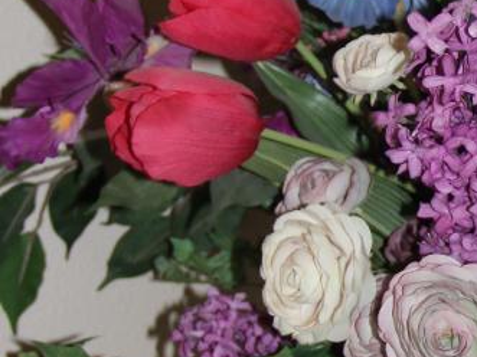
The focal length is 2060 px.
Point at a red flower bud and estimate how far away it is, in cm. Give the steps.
Pixel: (182, 124)
Opposite edges: (107, 118), (262, 131)
Span in the image = sqrt((262 - 107)**2 + (131 - 118)**2) = 156 px
True span ~ 8.5 cm
Distance = focal length * true span / span in the image = 2060 * 8.5 / 156 = 112.2 cm
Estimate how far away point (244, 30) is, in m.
1.140
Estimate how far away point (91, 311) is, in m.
1.394
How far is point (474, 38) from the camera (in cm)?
110.5
